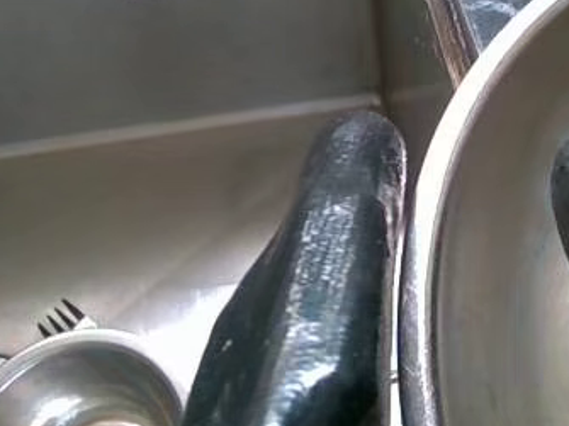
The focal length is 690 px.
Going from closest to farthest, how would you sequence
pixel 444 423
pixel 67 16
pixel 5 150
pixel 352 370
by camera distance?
pixel 352 370 → pixel 444 423 → pixel 67 16 → pixel 5 150

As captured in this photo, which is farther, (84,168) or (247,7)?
(84,168)

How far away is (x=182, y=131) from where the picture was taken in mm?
485

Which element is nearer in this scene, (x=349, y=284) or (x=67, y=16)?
(x=349, y=284)

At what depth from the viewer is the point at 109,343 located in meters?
0.35

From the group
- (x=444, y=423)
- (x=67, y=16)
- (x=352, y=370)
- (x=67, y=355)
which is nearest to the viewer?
(x=352, y=370)

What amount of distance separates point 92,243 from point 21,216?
5.8cm

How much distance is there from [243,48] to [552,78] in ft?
1.07

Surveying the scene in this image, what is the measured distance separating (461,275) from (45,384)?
0.945 feet

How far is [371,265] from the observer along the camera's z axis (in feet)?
0.22

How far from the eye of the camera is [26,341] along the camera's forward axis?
0.42 meters

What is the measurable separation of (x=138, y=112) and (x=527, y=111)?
38.5cm

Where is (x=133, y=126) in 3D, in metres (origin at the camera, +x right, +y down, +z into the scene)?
(-0.103, -0.061, 0.489)

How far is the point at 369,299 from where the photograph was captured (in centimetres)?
6.5

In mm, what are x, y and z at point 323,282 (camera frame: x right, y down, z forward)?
(4, 6, 65)

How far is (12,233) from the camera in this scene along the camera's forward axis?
0.47 m

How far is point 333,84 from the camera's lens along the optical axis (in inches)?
18.02

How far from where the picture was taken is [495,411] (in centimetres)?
11.1

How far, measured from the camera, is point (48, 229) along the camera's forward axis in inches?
18.17

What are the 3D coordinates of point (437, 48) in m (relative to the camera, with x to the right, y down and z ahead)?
(0.046, -0.049, 0.195)

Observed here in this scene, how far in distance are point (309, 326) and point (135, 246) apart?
1.284ft

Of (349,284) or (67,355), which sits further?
(67,355)

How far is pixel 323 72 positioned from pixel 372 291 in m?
0.40
